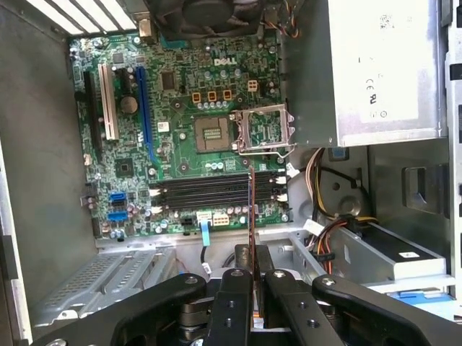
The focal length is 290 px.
**Question:** Hey, how wide's the processor chip located at (211, 130), in mm?
**Answer:** 41 millimetres

